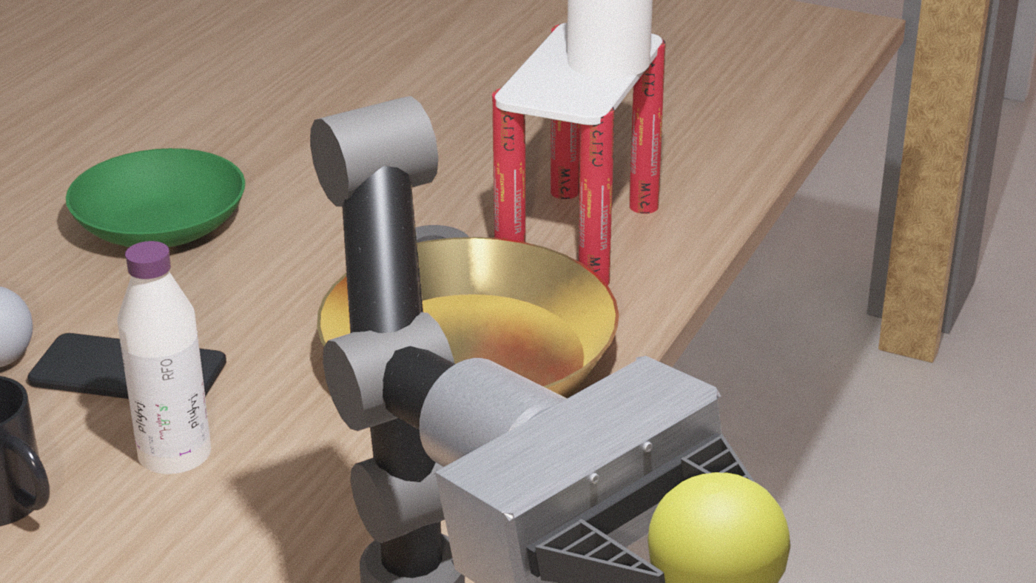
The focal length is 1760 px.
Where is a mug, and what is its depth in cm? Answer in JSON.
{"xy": [19, 456], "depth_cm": 123.5}
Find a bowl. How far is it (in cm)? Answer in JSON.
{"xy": [156, 196], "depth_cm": 164.4}
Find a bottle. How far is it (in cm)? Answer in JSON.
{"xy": [162, 365], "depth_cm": 124.8}
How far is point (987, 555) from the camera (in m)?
2.431
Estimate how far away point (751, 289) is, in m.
3.017
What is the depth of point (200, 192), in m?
1.641
